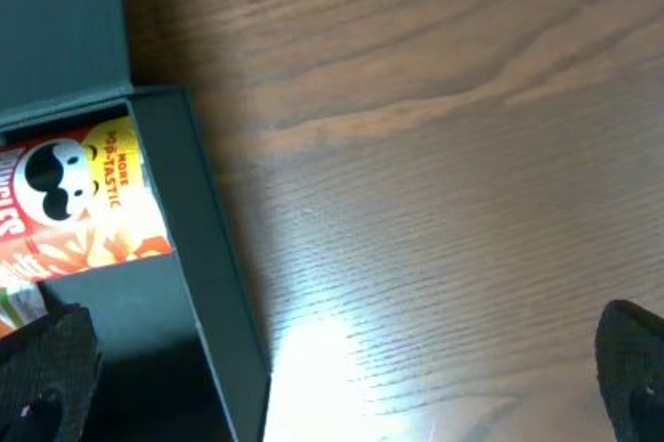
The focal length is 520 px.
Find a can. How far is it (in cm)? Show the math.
Position in the image: (40, 211)
Edges: (24, 142), (55, 276)
Apparent span = sqrt((55 - 24)**2 + (276 - 142)**2) = 138 px
Actual span ~ 6.1 cm
Depth = focal length * actual span / apparent span = 520 * 6.1 / 138 = 23.0 cm
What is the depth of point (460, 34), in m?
0.279
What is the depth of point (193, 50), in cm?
27.5
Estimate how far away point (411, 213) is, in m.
0.295
